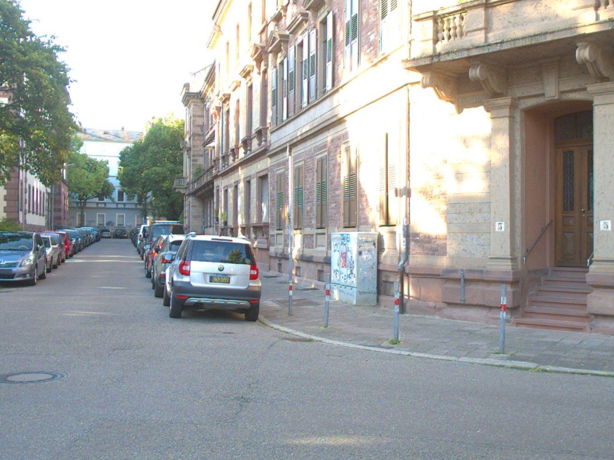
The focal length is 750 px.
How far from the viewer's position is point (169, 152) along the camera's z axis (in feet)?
248

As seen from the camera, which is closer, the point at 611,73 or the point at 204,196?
the point at 611,73

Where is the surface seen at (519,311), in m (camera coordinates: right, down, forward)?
(3.92, 1.44, 13.84)

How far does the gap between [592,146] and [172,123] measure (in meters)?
65.6

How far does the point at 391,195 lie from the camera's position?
54.9ft

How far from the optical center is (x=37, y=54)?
30.2m

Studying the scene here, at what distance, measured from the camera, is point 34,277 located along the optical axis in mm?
23584

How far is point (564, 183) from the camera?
14.8m

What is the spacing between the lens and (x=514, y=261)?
13720mm

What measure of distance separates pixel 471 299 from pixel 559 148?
132 inches

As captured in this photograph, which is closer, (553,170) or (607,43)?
(607,43)

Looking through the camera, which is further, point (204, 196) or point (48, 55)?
point (204, 196)

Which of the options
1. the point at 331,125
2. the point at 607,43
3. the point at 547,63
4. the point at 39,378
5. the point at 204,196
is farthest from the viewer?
the point at 204,196

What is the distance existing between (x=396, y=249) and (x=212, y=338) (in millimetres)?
5974

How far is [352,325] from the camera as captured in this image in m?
14.0

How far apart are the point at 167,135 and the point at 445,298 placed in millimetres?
63148

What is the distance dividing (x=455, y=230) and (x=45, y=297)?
10717mm

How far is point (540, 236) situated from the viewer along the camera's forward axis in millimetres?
14439

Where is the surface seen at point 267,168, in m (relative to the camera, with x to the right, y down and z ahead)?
(-1.57, -2.34, 29.69)

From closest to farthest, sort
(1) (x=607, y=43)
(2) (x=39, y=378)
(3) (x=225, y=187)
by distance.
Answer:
1. (2) (x=39, y=378)
2. (1) (x=607, y=43)
3. (3) (x=225, y=187)

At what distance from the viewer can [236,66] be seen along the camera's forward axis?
37.5 m

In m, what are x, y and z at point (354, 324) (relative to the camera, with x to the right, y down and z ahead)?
(0.90, 1.71, 14.11)

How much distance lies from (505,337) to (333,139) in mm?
10081
